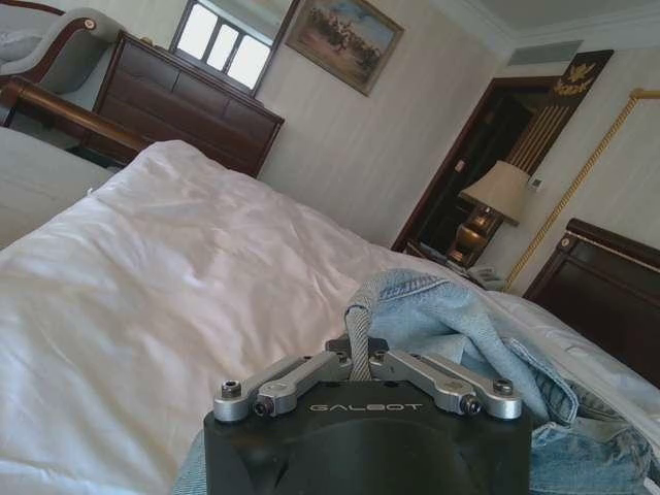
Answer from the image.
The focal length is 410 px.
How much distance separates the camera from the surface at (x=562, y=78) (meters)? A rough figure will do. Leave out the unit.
2.9
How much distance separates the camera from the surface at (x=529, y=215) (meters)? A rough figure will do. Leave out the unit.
2.7
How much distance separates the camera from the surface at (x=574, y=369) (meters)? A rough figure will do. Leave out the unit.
1.1
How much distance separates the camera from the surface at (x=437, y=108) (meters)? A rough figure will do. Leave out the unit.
3.7
